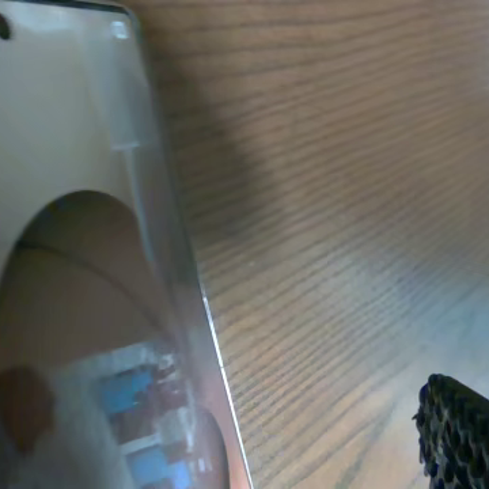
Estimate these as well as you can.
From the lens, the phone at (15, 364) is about nine centimetres away.
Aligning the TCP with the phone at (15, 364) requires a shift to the left.
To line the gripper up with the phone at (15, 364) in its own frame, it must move one centimetre up.
